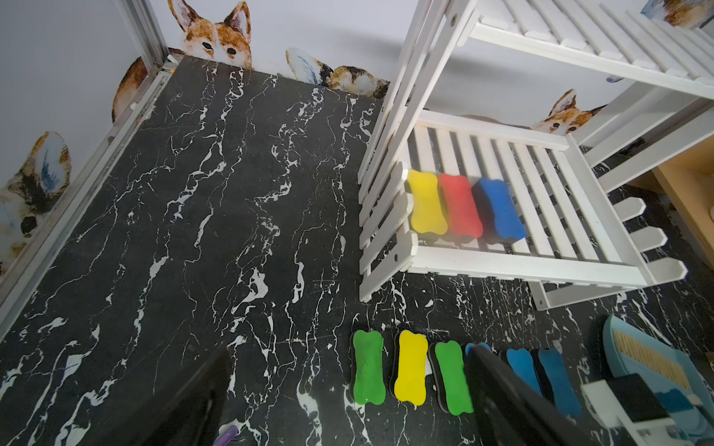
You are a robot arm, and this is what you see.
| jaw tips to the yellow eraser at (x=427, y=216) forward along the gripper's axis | 15 centimetres |
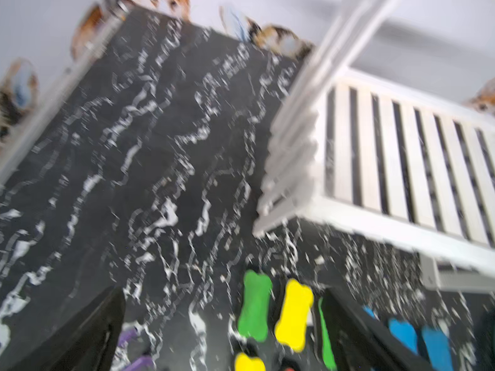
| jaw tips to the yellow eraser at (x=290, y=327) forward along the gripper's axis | 10 centimetres |
